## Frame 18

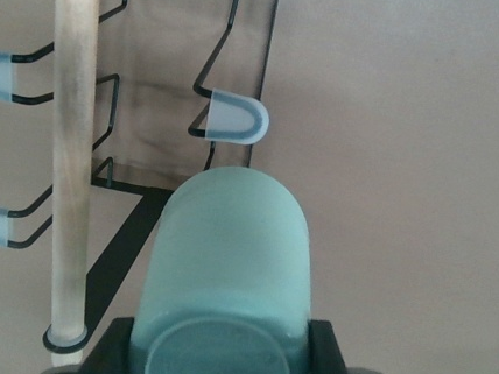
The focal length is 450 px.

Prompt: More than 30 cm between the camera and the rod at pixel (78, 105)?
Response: No.

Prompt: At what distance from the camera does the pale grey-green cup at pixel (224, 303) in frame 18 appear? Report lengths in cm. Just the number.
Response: 13

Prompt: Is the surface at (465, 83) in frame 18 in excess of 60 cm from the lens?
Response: No.

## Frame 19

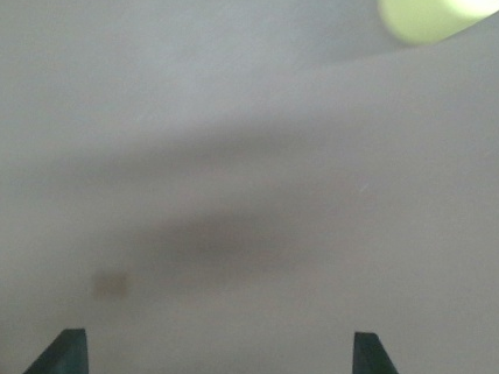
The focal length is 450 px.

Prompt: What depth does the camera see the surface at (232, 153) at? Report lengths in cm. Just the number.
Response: 38

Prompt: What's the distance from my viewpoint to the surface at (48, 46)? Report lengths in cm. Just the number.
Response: 35

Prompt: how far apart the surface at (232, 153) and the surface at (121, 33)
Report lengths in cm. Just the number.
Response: 13

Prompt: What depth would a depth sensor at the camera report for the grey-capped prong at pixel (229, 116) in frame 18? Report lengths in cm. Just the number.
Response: 18

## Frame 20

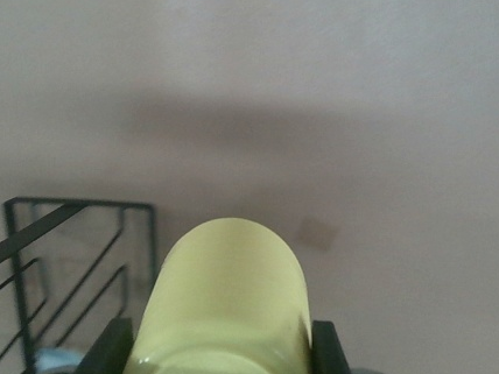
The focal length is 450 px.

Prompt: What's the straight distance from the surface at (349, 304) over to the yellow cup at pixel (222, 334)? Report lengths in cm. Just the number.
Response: 28

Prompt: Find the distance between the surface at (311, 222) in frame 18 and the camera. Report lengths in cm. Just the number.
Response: 36

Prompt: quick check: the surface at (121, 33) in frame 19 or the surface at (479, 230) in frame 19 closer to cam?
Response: surface at (121, 33) in frame 19

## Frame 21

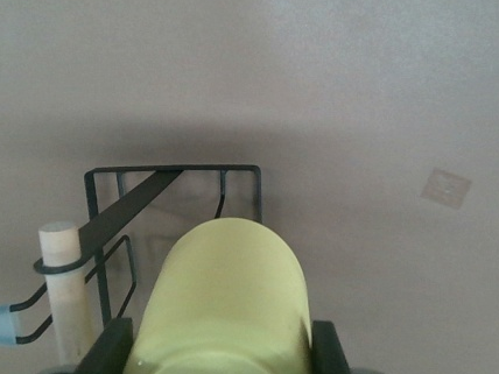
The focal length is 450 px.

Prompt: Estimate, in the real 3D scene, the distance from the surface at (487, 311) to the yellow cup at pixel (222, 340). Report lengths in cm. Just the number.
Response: 29

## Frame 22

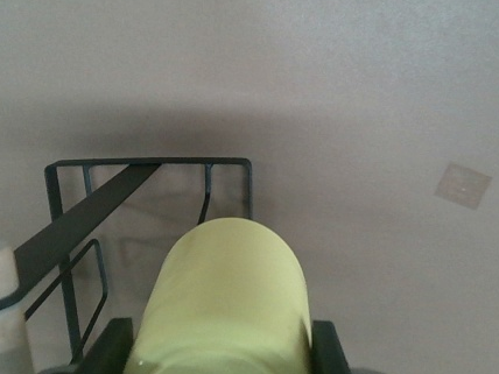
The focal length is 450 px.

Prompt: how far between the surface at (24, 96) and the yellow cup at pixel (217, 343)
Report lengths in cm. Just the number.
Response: 23

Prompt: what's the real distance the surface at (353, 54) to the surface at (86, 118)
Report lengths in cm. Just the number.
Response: 17

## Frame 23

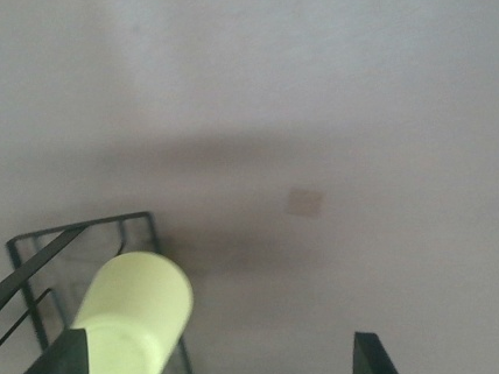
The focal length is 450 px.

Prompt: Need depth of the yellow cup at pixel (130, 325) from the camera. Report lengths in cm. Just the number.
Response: 26

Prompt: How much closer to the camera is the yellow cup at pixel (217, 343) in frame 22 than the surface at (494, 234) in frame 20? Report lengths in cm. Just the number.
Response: 23

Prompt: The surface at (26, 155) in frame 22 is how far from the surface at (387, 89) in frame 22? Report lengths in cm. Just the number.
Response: 23

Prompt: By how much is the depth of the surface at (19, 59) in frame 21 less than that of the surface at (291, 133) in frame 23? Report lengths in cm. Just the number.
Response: 5

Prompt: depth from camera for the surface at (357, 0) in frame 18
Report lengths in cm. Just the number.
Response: 30

